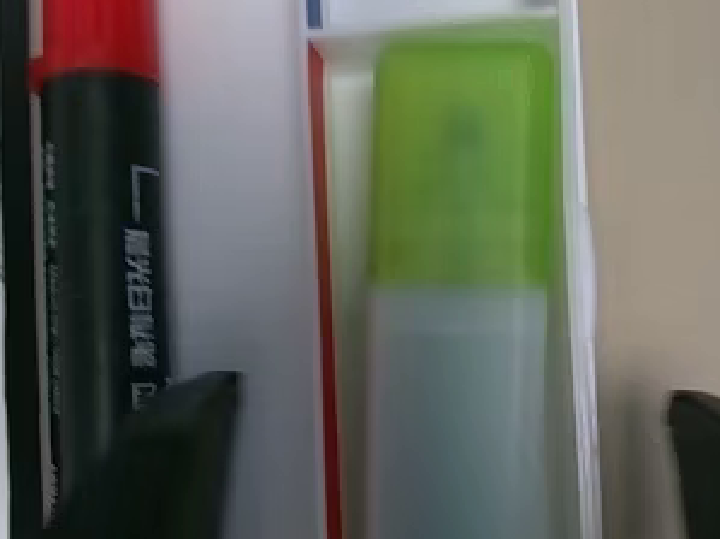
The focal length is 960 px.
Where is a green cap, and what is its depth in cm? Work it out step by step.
Position in the image: (463, 200)
Endpoints: (461, 284), (466, 44)
Size in the image = √((466 − 461)² + (284 − 44)²) = 240 px
Physical size ≈ 3.5 cm
Depth = focal length × physical size / size in the image = 960 × 3.5 / 240 = 14.0 cm
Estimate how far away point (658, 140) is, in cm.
14.4
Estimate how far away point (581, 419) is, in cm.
14.0
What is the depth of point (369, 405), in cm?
13.9
